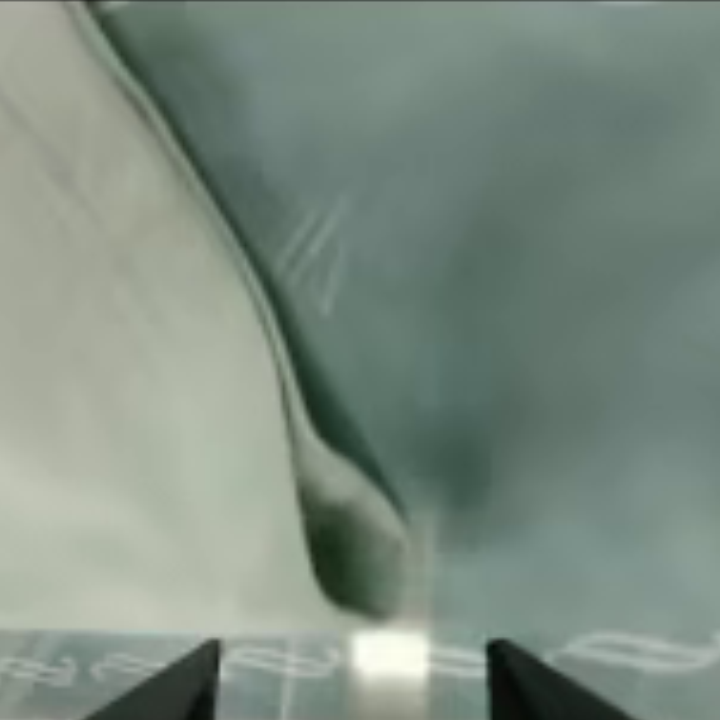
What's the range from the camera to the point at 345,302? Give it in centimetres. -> 16.2
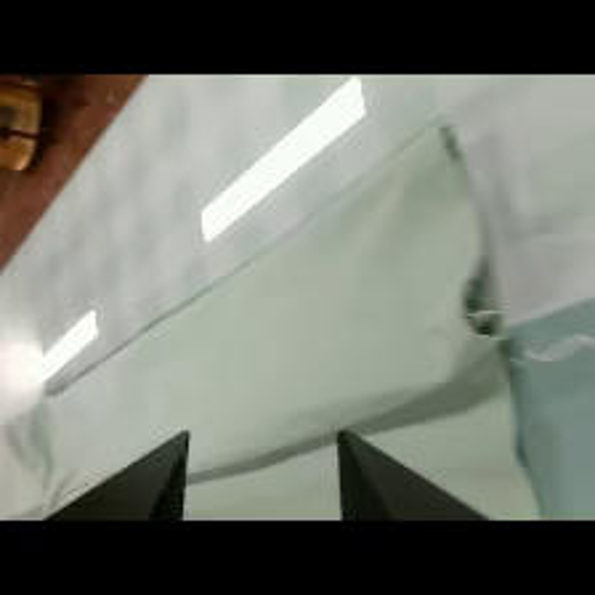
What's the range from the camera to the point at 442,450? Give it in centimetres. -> 34.2
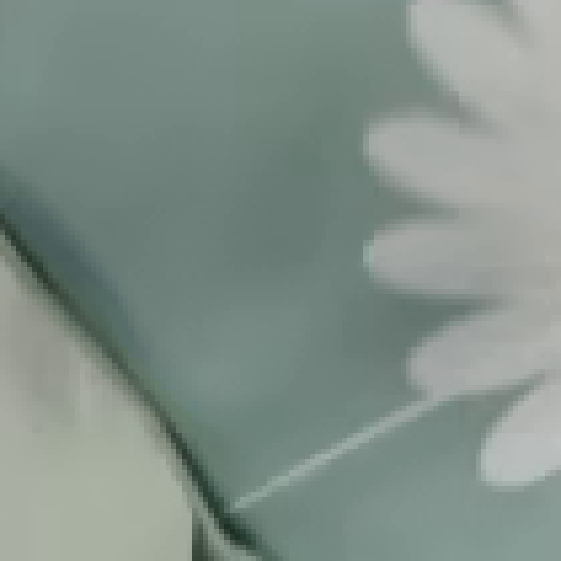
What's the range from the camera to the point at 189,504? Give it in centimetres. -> 25.7
